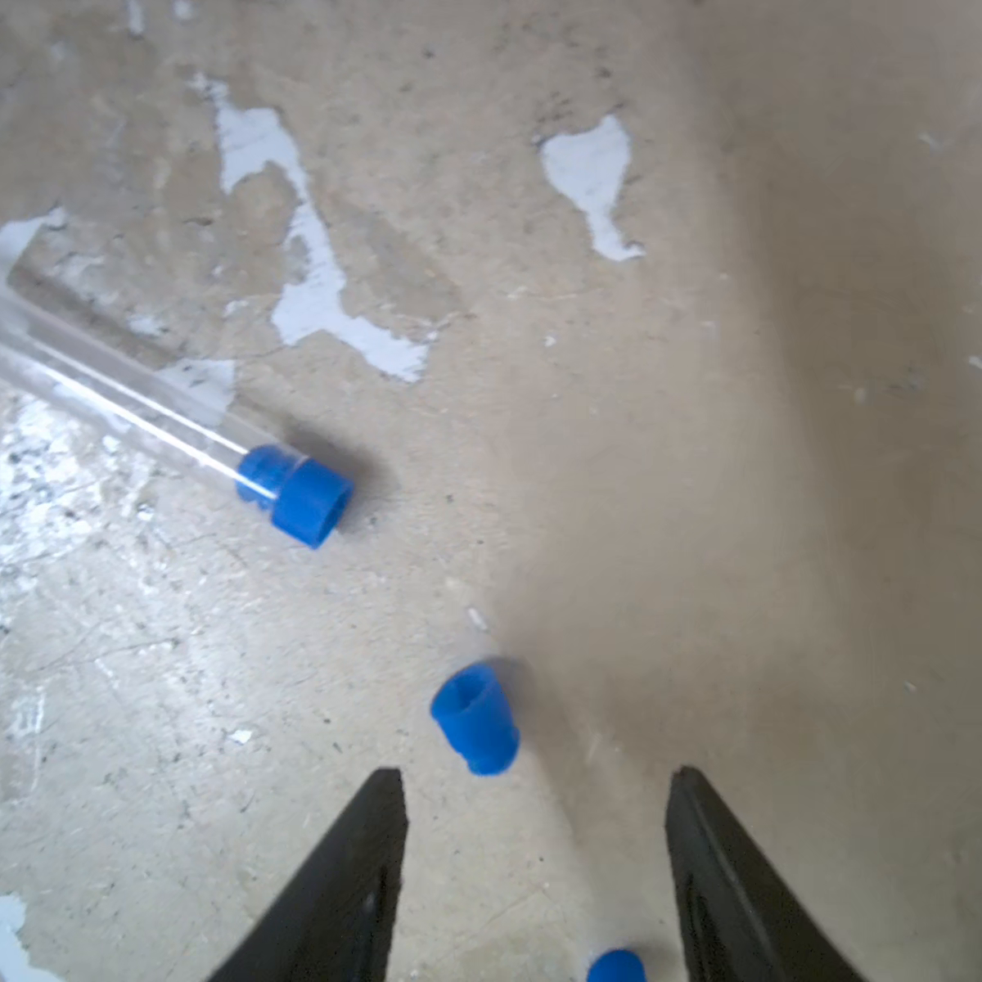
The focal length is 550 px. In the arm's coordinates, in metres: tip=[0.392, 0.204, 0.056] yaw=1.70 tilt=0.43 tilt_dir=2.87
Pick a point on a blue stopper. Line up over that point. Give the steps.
Blue stopper: at (474, 713)
Going straight down, the gripper lands at: (509, 707)
Gap right in the image ≈ -0.008 m
Gap up in the image ≈ 0.002 m
Image right, in the arm's axes = (cos(yaw), sin(yaw)) = (cos(1.70), sin(1.70)) = (-0.129, 0.992)
Image up, in the arm's axes = (-sin(yaw), cos(yaw)) = (-0.992, -0.129)
Move = gap right × image right + gap up × image up = -0.008 × (-0.129, 0.992) + 0.002 × (-0.992, -0.129) = (-0.001, -0.008) m
New position = tip + move = (0.392, 0.204) + (-0.001, -0.008) = (0.391, 0.196) m
Length of the move = √((-0.001)² + (-0.008)²) = 0.008 m
Already lined up (within 0.02 m)? 0.008 < 0.02, so yes
